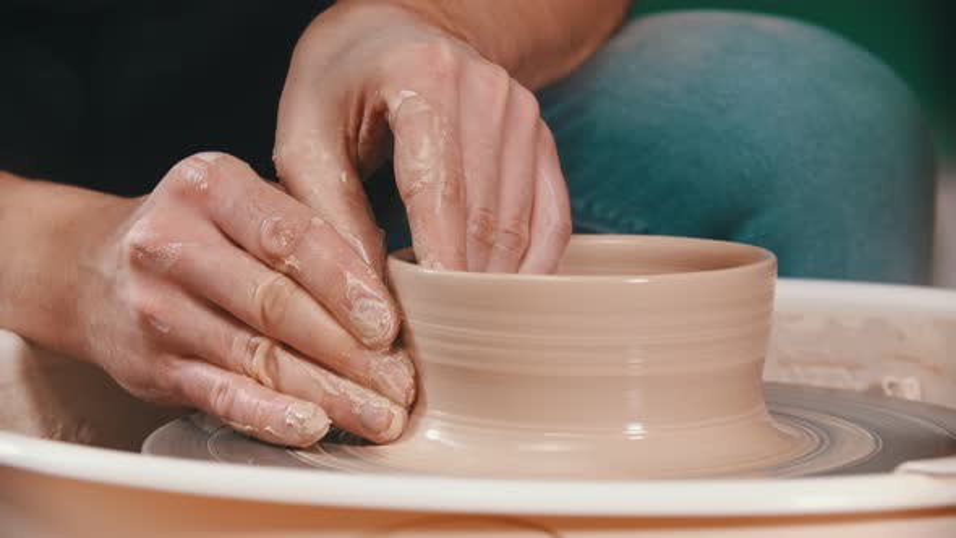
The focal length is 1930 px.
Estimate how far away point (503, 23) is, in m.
1.133
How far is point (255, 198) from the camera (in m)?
0.835
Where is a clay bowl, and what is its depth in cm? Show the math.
Pixel: (593, 365)
Edges: (418, 375), (765, 352)
Size in the image = √((765 - 418)² + (375 - 352)²) = 348 px
Physical size ≈ 14.5 cm
Distance from the camera = focal length · physical size / size in the image = 1930 · 14.5 / 348 = 80.4 cm
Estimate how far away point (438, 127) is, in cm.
84.4
